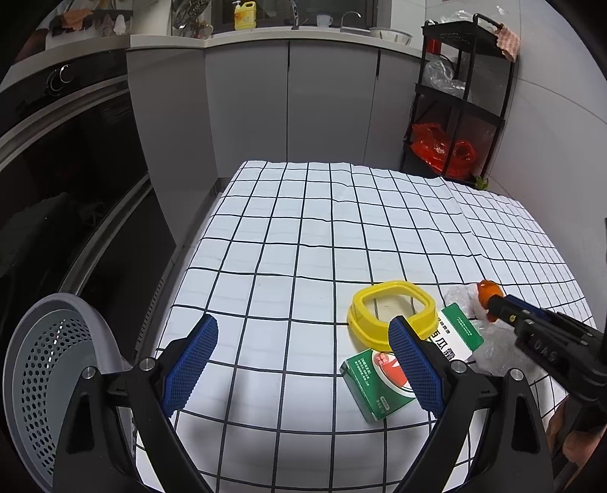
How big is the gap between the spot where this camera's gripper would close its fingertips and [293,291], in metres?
0.085

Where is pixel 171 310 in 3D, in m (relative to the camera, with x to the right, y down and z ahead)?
(-0.127, 0.053, 0.192)

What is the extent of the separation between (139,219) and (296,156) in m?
0.728

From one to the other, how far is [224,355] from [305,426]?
0.279ft

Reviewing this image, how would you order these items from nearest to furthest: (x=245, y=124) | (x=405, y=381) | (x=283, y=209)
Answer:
(x=405, y=381) → (x=283, y=209) → (x=245, y=124)

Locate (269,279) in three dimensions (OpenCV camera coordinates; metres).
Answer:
(-0.034, 0.025, 0.224)

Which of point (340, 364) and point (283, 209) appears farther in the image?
point (283, 209)

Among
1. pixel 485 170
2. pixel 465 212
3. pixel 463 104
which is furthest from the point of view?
pixel 485 170

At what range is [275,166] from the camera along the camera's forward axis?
39.6 centimetres

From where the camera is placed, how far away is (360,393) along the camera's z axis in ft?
0.435

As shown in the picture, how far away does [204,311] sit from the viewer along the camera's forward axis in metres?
0.195

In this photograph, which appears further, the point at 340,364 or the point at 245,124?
the point at 245,124

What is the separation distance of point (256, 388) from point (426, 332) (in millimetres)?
133

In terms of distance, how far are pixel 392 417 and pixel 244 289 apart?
0.172m

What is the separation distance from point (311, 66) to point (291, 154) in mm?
419

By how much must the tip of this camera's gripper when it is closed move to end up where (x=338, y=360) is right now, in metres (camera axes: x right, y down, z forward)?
(0.028, 0.050, 0.039)

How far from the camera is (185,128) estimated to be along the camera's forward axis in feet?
2.193

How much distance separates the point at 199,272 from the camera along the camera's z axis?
226mm

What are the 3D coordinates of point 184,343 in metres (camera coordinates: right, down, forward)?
(-0.049, 0.037, 0.081)

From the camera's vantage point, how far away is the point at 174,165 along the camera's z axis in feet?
2.126

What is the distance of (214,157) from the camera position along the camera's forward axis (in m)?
0.990

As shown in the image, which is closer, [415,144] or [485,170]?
[485,170]

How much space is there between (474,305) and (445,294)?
40mm

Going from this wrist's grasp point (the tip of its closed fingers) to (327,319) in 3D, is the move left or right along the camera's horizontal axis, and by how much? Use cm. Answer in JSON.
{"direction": "right", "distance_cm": 2.1}

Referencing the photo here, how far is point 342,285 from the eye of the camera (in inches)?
8.74

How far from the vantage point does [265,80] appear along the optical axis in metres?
0.739

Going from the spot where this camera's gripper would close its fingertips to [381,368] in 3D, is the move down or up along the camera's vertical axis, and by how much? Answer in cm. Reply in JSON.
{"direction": "down", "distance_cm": 4.4}
